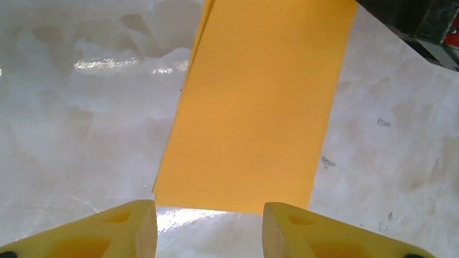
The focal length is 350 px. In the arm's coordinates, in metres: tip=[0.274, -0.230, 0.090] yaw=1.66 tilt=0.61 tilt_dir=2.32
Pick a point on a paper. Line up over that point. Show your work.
Paper: at (247, 134)
Spot straight below the gripper: (129, 150)
Gap right in the picture ≈ 0.063 m
Gap up in the picture ≈ 0.002 m
Picture right, in the arm's axes = (cos(yaw), sin(yaw)) = (cos(1.66), sin(1.66)) = (-0.089, 0.996)
Picture up, in the arm's axes = (-sin(yaw), cos(yaw)) = (-0.996, -0.089)
Move = gap right × picture right + gap up × picture up = 0.063 × (-0.089, 0.996) + 0.002 × (-0.996, -0.089) = (-0.008, 0.063) m
Goal = tip + move = (0.274, -0.230) + (-0.008, 0.063) = (0.266, -0.167) m
Distance to move = √((-0.008)² + 0.063²) = 0.064 m
Lined up to begin with (within 0.02 m)? 0.064 ≥ 0.02, so no
